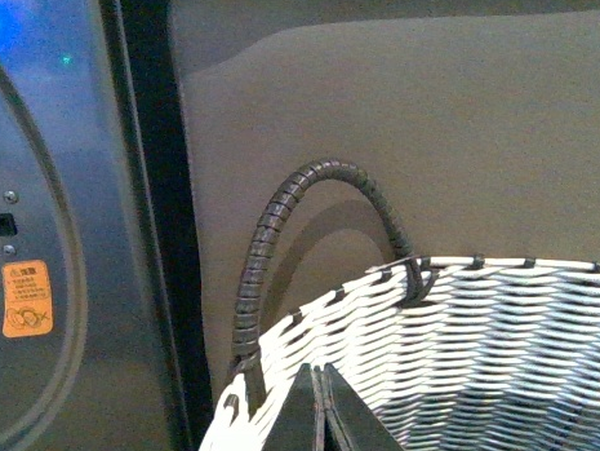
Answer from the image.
more distant: point (405, 264) or the basket near (493, 371) ... The basket near (493, 371).
the basket near (493, 371) to the dark wrapped handle near (265, 231) straight line ... 23.3 centimetres.
nearest pick (the dark wrapped handle near (265, 231), point (112, 226)) ... The dark wrapped handle near (265, 231).
3D distance between point (17, 63) and point (405, 264) ... 24.3 centimetres.
